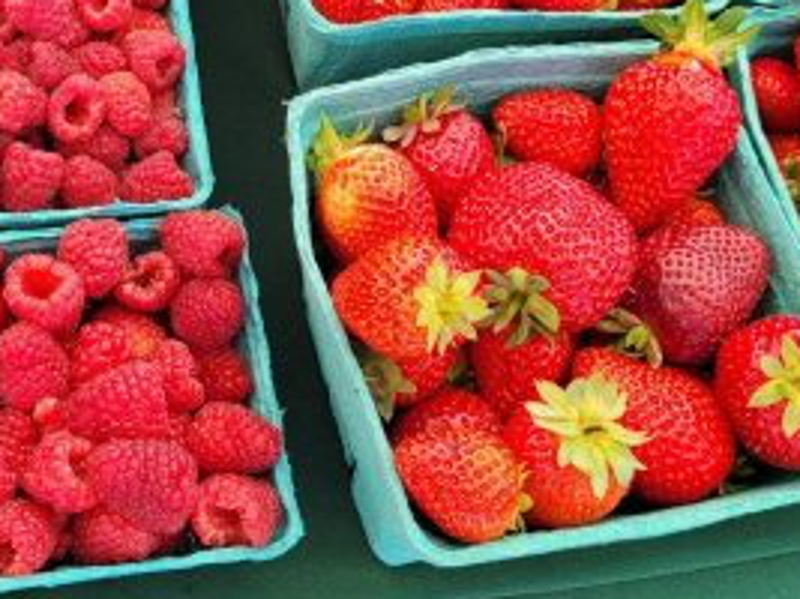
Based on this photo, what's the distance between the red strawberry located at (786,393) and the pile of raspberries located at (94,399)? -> 173 mm
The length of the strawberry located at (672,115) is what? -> 60 mm
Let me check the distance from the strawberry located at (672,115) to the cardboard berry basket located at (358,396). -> 114 mm
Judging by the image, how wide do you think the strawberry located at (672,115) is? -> 36 mm
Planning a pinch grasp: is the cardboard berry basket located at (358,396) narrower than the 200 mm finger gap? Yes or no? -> yes
